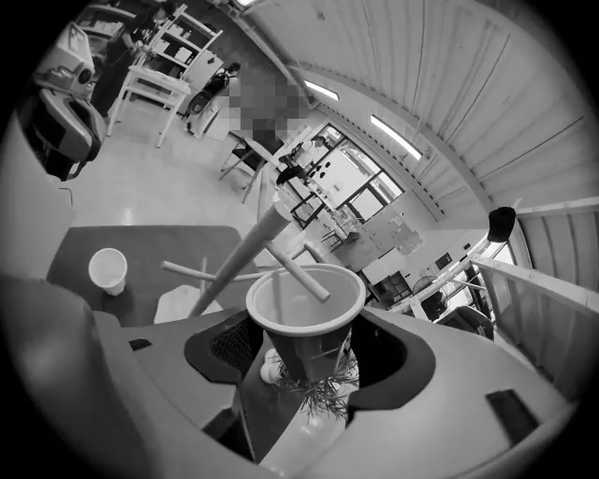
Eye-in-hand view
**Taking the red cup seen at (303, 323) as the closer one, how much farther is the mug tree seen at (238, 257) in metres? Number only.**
0.03

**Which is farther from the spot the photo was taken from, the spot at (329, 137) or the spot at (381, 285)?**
spot at (329, 137)

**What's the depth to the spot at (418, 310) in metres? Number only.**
0.55

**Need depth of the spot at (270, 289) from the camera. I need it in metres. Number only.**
0.09

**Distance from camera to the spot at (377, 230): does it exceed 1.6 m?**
yes

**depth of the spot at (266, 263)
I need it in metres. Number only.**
1.60

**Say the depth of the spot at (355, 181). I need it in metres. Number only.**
3.94

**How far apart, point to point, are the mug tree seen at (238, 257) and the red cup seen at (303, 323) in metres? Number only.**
0.09

